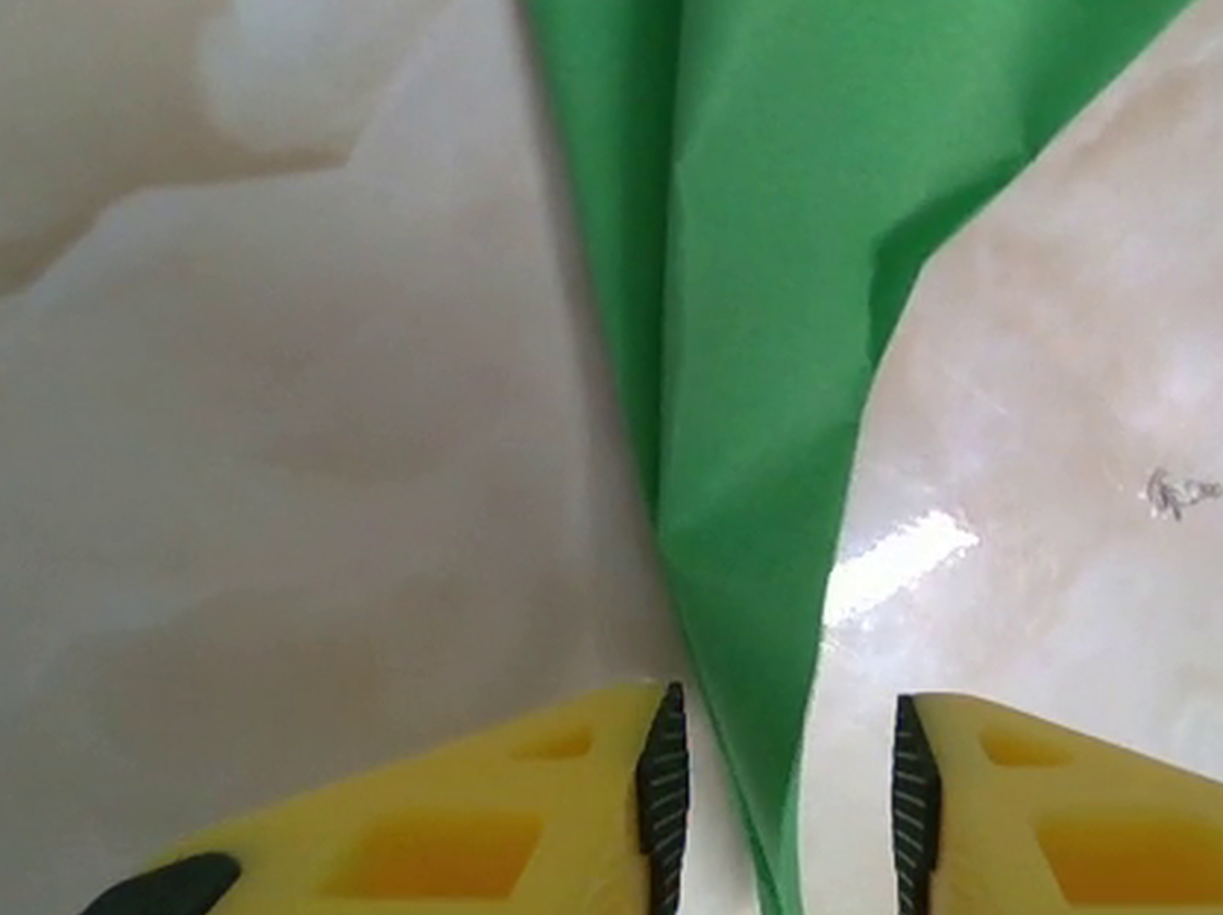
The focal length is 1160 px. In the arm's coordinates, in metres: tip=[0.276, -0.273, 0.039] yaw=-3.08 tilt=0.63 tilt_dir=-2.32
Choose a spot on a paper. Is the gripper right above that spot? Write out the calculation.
Paper: pixel (746, 579)
Spot straight below the gripper: (692, 666)
Offset right in the image ≈ 0.005 m
Offset up in the image ≈ 0.009 m
Image right, in the arm's axes = (cos(yaw), sin(yaw)) = (cos(-3.08), sin(-3.08)) = (-0.998, -0.062)
Image up, in the arm's axes = (-sin(yaw), cos(yaw)) = (0.062, -0.998)
Move = offset right × image right + offset up × image up = 0.005 × (-0.998, -0.062) + 0.009 × (0.062, -0.998) = (-0.004, -0.009) m
New position = tip + move = (0.276, -0.273) + (-0.004, -0.009) = (0.272, -0.282) m
Distance to move = √((-0.004)² + (-0.009)²) = 0.010 m
Lined up (within 0.02 m)? 0.010 < 0.02, so yes
